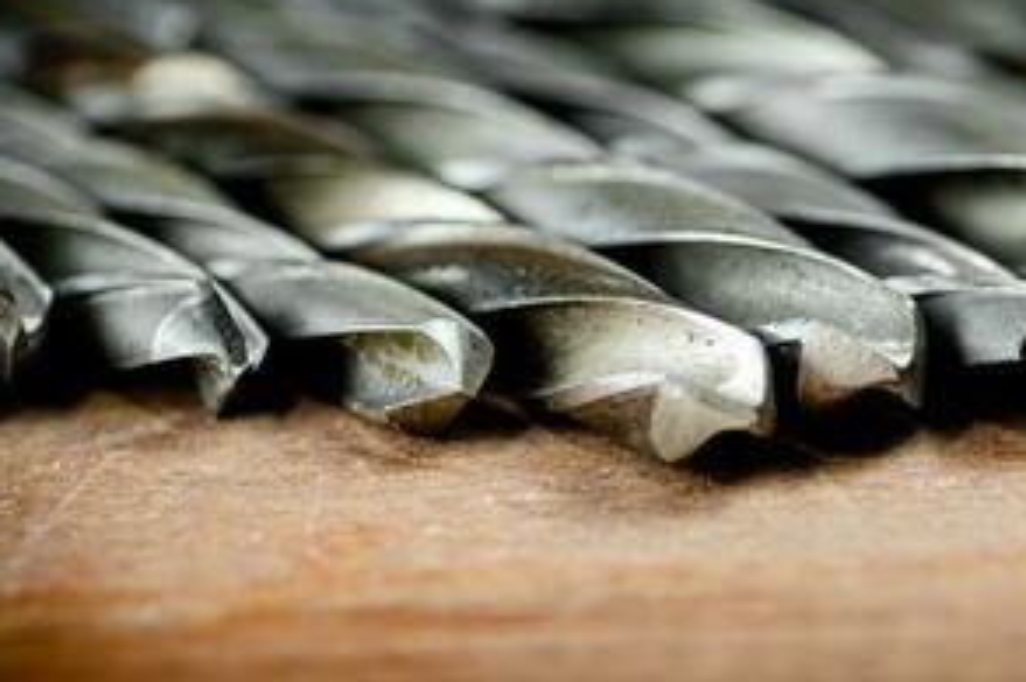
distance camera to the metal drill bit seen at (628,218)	16.0 centimetres
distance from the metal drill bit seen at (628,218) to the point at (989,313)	2.2 centimetres
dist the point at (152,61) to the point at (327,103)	1.5 centimetres
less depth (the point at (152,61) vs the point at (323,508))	The point at (323,508)
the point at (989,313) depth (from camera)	15.0 centimetres
